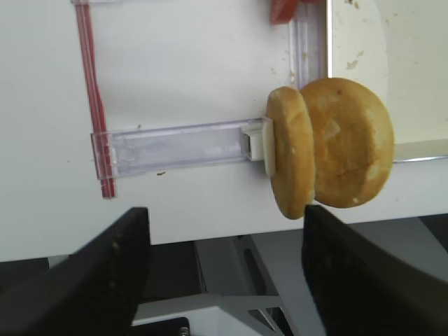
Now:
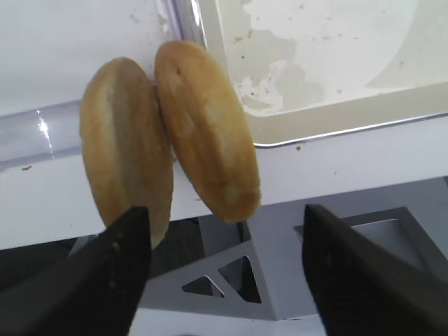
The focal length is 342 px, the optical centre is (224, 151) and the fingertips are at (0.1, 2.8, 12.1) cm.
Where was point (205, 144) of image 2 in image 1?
[352, 139]
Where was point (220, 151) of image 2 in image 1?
[374, 137]
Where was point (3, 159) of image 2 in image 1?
[147, 163]
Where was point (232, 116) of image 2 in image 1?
[383, 116]
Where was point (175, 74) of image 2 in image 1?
[332, 95]
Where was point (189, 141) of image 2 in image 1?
[325, 145]
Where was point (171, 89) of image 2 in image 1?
[319, 108]
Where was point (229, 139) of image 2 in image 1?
[380, 130]
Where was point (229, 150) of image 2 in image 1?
[380, 137]
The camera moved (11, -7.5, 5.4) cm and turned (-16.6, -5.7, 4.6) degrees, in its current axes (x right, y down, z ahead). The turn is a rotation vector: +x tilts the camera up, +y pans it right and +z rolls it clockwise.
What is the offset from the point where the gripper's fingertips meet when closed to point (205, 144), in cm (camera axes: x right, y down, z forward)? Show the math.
Same point in image 1: (352, 139)
Lens distortion: small
Without the rotation = (352, 139) rotated by (16.6, 5.7, -4.6) degrees = (396, 20)
Parallax in x = 396 - 205 = 191 px
Pixels from centre = 396 - 224 = 172 px
Depth = (focal length × move right - pixels from centre × move ahead) / parallax = (342 × 11 - 172 × 5.4) / 191 = (3762 - 928.8) / 191 = 2833.2 / 191 = 14.8 cm
Right of the camera = (x - centre x) × depth / focal length = (205 - 224) × 14.8 / 342 = -0.8 cm
Down from the camera = (y - centre y) × depth / focal length = (144 - 151) × 14.8 / 342 = -0.3 cm
Offset = (right, down, depth) - fingertips = (-0.8, -0.3, 14.8) - (0.1, 2.8, 12.1) = (-0.9, -3.1, 2.7) cm
Is that point where the fingertips would close? no
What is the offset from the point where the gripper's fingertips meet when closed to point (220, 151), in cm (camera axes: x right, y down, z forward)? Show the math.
Same point in image 1: (374, 137)
Lens distortion: small
Without the rotation = (374, 137) rotated by (16.6, 5.7, -4.6) degrees = (422, 15)
Parallax in x = 422 - 220 = 202 px
Pixels from centre = 422 - 224 = 198 px
Depth = (focal length × move right - pixels from centre × move ahead) / parallax = (342 × 11 - 198 × 5.4) / 202 = (3762 - 1069.2) / 202 = 2692.8 / 202 = 13.3 cm
Right of the camera = (x - centre x) × depth / focal length = (220 - 224) × 13.3 / 342 = -0.2 cm
Down from the camera = (y - centre y) × depth / focal length = (151 - 151) × 13.3 / 342 = 0.0 cm
Offset = (right, down, depth) - fingertips = (-0.2, 0.0, 13.3) - (0.1, 2.8, 12.1) = (-0.3, -2.8, 1.2) cm
Is that point where the fingertips would close? no
